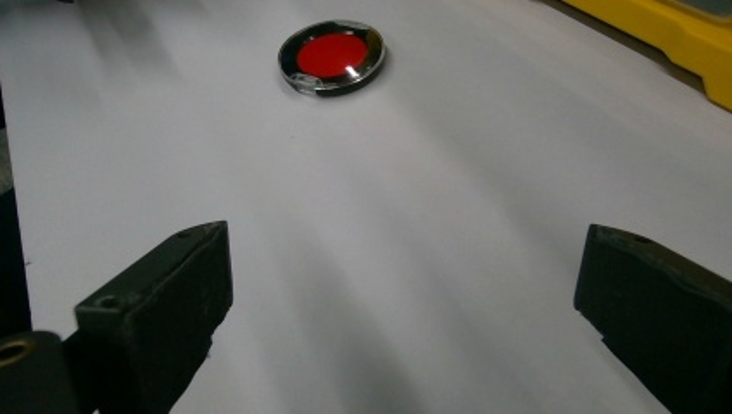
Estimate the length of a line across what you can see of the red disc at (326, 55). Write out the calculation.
Real size ≈ 4.0 cm
Opposite edges: (297, 55), (365, 55)
Apparent size = 365 − 297 = 68 px
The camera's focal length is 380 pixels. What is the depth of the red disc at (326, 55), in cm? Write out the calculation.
Distance from the camera = focal length × real size ÷ apparent size = 380 × 4.0 ÷ 68 = 22.4 cm
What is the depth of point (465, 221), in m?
0.15
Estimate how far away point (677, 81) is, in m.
0.19
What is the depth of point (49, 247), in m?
0.17
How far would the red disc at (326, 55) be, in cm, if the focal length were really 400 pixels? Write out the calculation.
Distance from the camera = focal length × real size ÷ apparent size = 400 × 4.0 ÷ 68 = 23.5 cm
